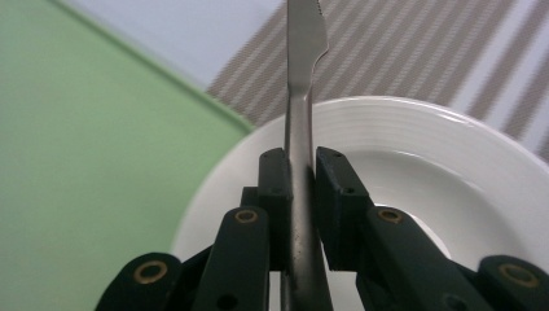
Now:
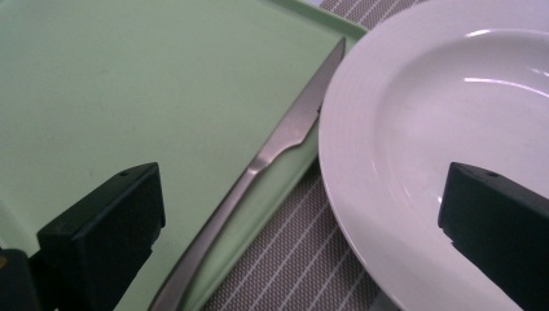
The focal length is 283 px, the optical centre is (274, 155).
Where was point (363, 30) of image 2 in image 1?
[249, 122]
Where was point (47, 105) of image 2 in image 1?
out of view
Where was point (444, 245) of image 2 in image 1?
out of view
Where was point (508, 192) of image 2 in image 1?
on the gripper
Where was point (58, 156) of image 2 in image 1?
out of view
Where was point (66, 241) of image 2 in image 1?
on the gripper
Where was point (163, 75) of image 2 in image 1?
[51, 166]
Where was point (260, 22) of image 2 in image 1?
[153, 100]
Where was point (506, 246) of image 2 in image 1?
on the gripper
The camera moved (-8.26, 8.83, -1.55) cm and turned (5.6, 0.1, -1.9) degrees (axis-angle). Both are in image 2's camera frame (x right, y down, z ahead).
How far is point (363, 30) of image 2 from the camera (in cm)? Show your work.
Same point in image 1: (249, 122)
Lens distortion: small
Corrected for the turn = (249, 122) rotated by (-5.6, -0.1, 1.9) degrees = (249, 149)
Disparity in y = 149 - 30 = 119 px
Pixels from centre = 149 - 155 = -6 px
Depth = (focal length * move down - pixels from centre * move ahead) / disparity = (283 * 8.83 - (-6) * (-1.55)) / 119 = (2498.89 - 9.3) / 119 = 2489.59 / 119 = 20.9 cm
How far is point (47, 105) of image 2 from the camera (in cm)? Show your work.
Same point in image 1: out of view, so can't triangulate
Estimated depth ~ 23.2 cm
